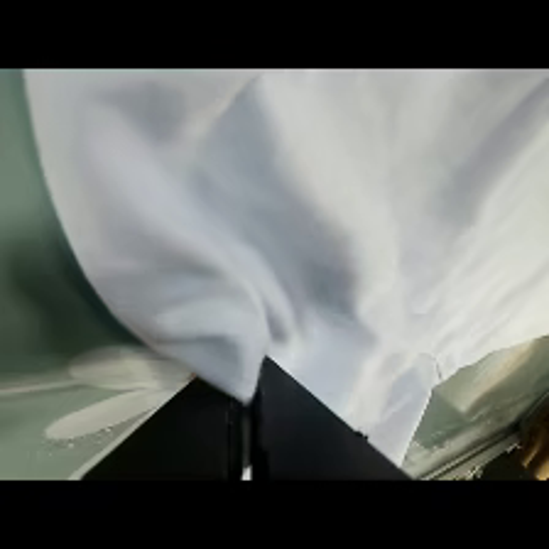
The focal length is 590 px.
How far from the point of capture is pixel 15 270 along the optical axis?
0.113 metres

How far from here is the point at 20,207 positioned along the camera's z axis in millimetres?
106

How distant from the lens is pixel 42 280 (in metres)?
0.118

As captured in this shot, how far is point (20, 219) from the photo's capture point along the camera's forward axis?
107 millimetres

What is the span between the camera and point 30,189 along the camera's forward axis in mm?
104

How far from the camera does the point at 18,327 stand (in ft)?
0.400

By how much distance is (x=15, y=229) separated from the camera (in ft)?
0.353
